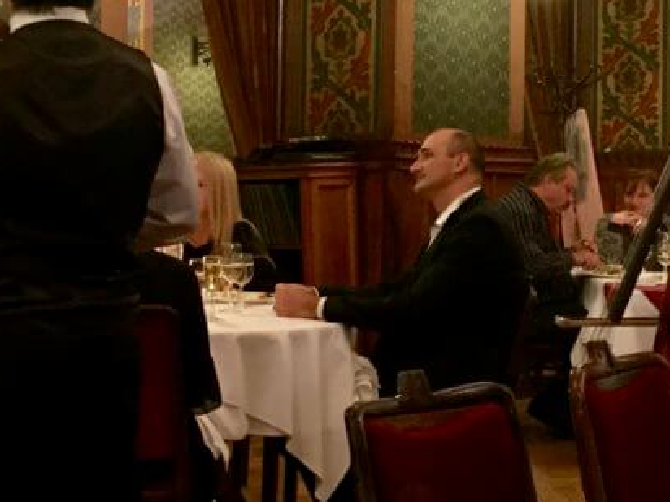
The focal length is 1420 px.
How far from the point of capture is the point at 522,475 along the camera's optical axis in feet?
6.13

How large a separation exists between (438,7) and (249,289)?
9.74ft

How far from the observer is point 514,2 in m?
8.19

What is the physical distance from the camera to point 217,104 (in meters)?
12.1

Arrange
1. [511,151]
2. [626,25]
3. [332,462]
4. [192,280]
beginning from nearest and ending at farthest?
[192,280]
[332,462]
[511,151]
[626,25]

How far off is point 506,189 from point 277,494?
364 centimetres

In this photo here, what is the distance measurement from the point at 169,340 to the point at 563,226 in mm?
5601

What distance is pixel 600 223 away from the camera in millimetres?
7078

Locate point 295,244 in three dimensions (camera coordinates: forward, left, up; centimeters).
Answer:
(732, 21, 4)

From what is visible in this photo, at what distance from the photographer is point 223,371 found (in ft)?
11.9

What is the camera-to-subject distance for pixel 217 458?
3.41 m

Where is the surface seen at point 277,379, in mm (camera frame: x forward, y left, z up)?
(3687, 151, -331)

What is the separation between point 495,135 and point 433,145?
14.5 ft

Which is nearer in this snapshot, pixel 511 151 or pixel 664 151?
pixel 511 151

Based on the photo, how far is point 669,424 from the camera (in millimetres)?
2091

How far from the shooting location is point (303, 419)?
3.76 meters

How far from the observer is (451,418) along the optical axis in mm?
1802

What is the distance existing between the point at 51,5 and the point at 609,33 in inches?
328

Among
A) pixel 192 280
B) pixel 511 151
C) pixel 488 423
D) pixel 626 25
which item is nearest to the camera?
pixel 488 423

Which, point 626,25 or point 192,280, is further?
point 626,25

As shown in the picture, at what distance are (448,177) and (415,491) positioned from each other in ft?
6.95

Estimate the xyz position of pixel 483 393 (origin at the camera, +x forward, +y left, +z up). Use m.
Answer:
(1.87, -0.19, -0.19)
